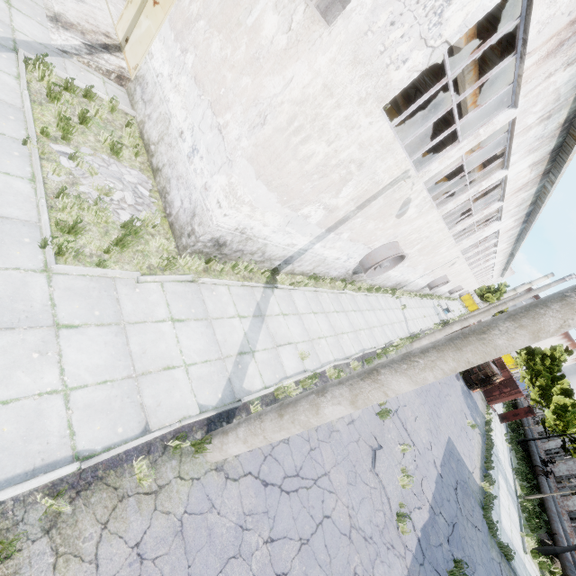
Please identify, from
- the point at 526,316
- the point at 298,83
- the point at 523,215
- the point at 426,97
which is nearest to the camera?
the point at 526,316

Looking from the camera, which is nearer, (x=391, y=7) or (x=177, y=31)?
(x=391, y=7)

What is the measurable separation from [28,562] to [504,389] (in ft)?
117

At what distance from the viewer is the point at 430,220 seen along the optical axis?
480 inches

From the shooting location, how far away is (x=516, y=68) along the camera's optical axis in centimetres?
618

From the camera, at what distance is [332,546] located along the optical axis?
6.21 meters

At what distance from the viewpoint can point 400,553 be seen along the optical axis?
771 centimetres

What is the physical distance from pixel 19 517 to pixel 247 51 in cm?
849

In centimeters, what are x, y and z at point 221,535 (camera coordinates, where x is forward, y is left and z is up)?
(471, 108, -404)

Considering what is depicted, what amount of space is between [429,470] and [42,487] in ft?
42.1

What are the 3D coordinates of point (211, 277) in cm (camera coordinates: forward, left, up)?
(772, 206, 28)

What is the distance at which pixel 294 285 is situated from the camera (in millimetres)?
10625

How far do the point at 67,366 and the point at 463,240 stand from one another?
20.7 metres

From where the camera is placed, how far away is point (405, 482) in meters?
9.35

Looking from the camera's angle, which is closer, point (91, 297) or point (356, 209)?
point (91, 297)

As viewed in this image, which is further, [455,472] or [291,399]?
[455,472]

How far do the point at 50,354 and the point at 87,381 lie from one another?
64cm

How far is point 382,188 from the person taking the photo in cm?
814

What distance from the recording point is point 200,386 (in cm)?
581

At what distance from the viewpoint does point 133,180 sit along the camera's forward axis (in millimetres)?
7332

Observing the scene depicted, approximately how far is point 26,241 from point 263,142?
4.52 metres

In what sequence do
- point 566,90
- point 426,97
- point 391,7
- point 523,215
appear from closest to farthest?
1. point 391,7
2. point 426,97
3. point 566,90
4. point 523,215

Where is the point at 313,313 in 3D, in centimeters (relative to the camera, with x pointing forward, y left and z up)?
(1102, -98, -98)
